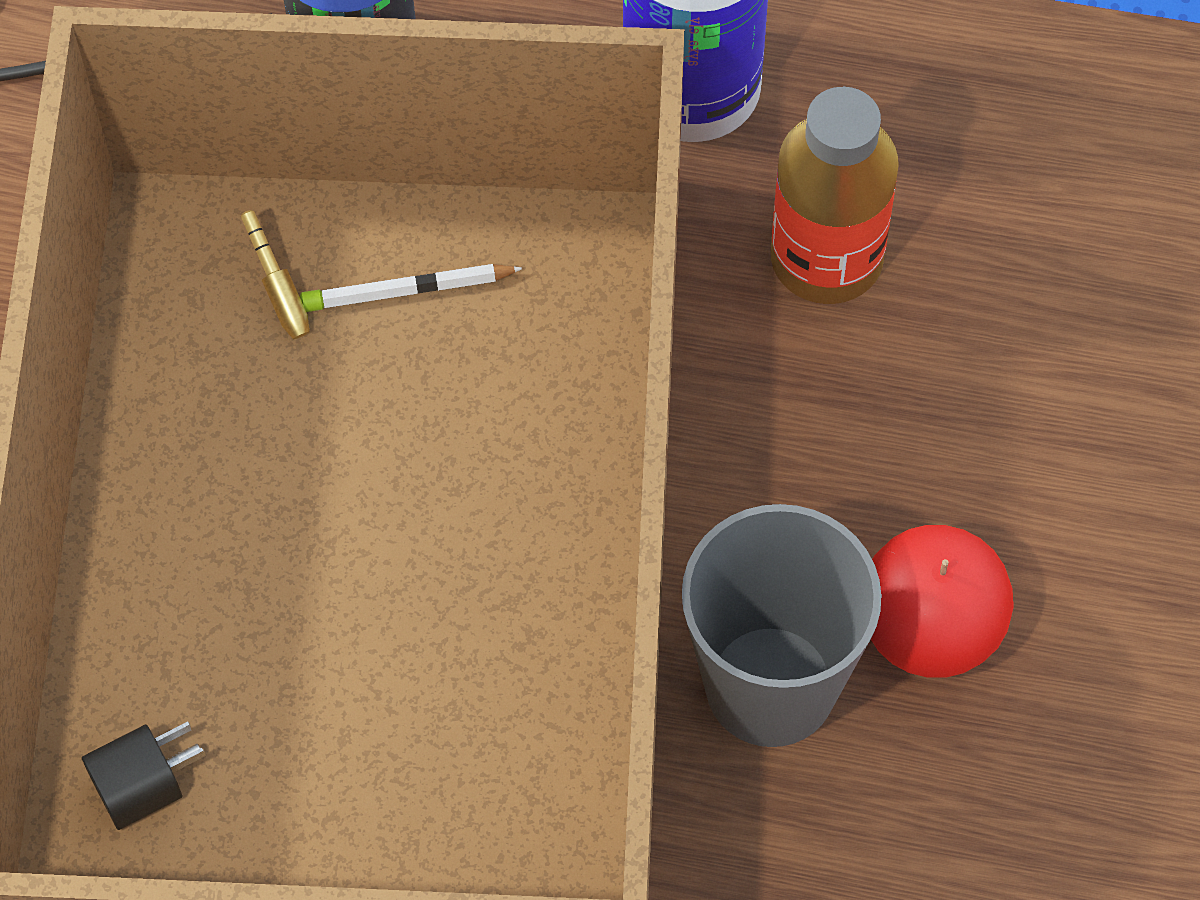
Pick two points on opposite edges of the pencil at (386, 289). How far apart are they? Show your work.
Physical size ≈ 9.5 cm
Edge pixels: (302, 302), (518, 270)
Apparent size = sqrt((518 - 302)^2 + (302 - 270)^2) = 218 px
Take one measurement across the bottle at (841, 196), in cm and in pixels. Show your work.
Physical size ≈ 4.9 cm
Edge pixels: (776, 187), (892, 203)
Apparent size = sqrt((892 - 776)^2 + (203 - 187)^2) = 117 px
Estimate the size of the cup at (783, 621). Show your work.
Physical size ≈ 7.4 cm
Edge pixels: (694, 646), (880, 596)
Apparent size = sqrt((880 - 694)^2 + (646 - 596)^2) = 193 px
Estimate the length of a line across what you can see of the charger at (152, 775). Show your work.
Physical size ≈ 3.2 cm
Edge pixels: (130, 732), (167, 804)
Apparent size = sqrt((167 - 130)^2 + (804 - 732)^2) = 81 px
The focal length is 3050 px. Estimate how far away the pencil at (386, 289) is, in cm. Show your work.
Distance from the camera = focal length * physical size / apparent size = 3050 * 9.5 / 218 = 132.9 cm
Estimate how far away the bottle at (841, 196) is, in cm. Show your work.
Distance from the camera = focal length * physical size / apparent size = 3050 * 4.9 / 117 = 127.7 cm
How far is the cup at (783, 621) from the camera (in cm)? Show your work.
Distance from the camera = focal length * physical size / apparent size = 3050 * 7.4 / 193 = 116.9 cm
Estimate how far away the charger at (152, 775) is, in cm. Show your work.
Distance from the camera = focal length * physical size / apparent size = 3050 * 3.2 / 81 = 120.5 cm
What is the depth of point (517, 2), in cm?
140.0
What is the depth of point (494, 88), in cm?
128.1
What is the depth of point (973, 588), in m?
1.21
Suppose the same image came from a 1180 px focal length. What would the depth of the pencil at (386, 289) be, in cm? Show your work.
Distance from the camera = focal length * physical size / apparent size = 1180 * 9.5 / 218 = 51.4 cm
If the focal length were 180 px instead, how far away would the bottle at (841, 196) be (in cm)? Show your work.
Distance from the camera = focal length * physical size / apparent size = 180 * 4.9 / 117 = 7.5 cm
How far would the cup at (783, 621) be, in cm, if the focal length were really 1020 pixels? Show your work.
Distance from the camera = focal length * physical size / apparent size = 1020 * 7.4 / 193 = 39.1 cm
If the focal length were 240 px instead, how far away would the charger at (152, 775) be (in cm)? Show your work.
Distance from the camera = focal length * physical size / apparent size = 240 * 3.2 / 81 = 9.5 cm
